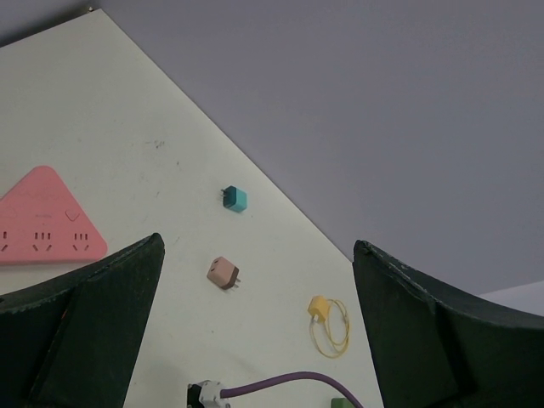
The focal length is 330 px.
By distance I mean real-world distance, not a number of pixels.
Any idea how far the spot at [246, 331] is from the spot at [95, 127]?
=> Roughly 42.9 centimetres in a straight line.
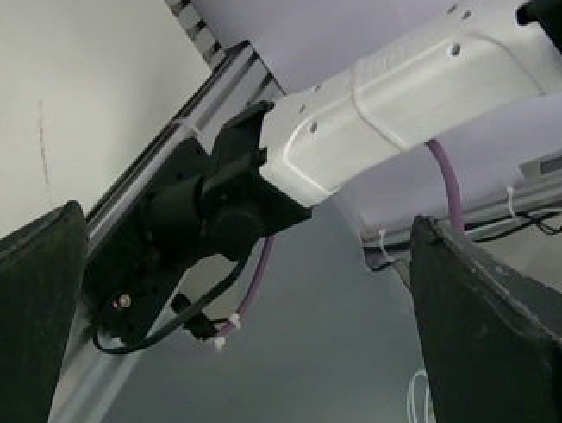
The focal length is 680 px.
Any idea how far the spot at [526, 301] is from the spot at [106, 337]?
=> Roughly 42.7 centimetres in a straight line.
